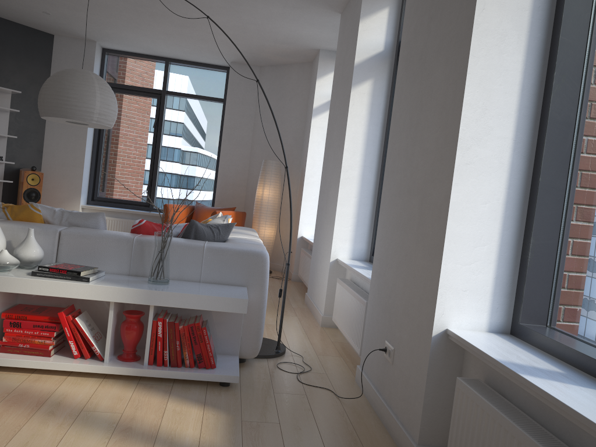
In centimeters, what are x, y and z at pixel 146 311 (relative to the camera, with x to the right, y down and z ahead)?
(-89, 52, 304)

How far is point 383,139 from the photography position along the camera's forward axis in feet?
14.5

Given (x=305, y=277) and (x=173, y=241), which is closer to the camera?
(x=173, y=241)

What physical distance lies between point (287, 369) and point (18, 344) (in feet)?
4.97

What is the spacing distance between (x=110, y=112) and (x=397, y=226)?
2618 millimetres

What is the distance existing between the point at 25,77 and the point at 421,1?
20.8 ft

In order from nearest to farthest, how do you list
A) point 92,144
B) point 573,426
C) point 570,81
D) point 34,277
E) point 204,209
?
point 573,426, point 570,81, point 34,277, point 204,209, point 92,144

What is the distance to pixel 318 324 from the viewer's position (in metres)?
4.51

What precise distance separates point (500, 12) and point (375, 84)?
231 cm

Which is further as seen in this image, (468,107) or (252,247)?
(252,247)

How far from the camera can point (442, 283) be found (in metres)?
2.13

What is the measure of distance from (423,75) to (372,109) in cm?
179

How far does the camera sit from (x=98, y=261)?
3.00 m

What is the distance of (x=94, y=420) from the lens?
88.3 inches

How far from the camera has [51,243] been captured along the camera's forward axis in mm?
2977

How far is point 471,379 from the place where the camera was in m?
1.96

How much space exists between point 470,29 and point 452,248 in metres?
0.89

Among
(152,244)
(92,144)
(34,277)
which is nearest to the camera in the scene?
(34,277)

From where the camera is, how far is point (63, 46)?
7475mm

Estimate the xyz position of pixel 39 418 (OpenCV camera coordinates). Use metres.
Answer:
(-1.11, 0.83, 2.21)

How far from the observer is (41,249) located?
2.86 metres

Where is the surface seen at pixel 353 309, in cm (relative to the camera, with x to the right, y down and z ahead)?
(39, 60, 362)

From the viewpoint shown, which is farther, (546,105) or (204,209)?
(204,209)
